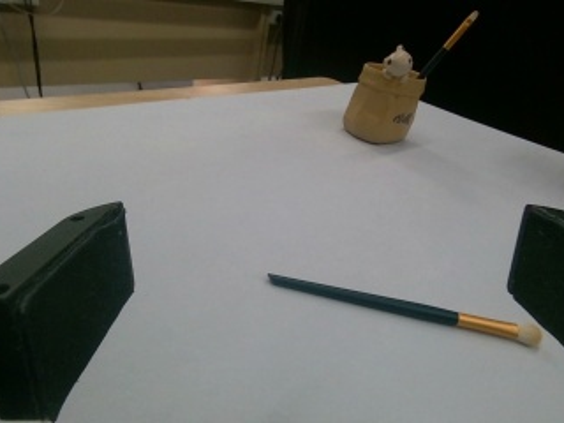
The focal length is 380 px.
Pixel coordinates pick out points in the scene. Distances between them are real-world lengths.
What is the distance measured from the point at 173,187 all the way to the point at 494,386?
23.8 cm

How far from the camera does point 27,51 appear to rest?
4.252 feet

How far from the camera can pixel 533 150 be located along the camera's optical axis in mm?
521

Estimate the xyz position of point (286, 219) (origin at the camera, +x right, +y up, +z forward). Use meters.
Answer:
(0.003, -0.006, 0.282)

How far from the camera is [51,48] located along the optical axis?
135.8 cm

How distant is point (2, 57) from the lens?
4.160 feet

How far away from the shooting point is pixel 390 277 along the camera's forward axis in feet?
0.803

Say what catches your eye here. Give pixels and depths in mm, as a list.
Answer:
- tan pouch-shaped holder [383, 99]: 421 mm
- dark makeup brush [399, 307]: 216 mm

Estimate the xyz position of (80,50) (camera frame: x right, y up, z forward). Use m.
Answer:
(-0.757, 0.605, 1.421)

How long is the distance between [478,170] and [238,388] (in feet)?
1.258

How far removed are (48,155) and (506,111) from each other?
41.57 inches

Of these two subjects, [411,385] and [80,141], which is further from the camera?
[80,141]

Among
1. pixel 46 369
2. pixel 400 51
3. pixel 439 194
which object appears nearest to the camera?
pixel 46 369

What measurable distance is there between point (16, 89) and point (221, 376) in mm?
1586

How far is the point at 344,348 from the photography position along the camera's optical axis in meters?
0.192

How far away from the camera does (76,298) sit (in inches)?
2.74

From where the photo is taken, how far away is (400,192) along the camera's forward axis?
35.0 cm

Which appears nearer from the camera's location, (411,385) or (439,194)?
(411,385)
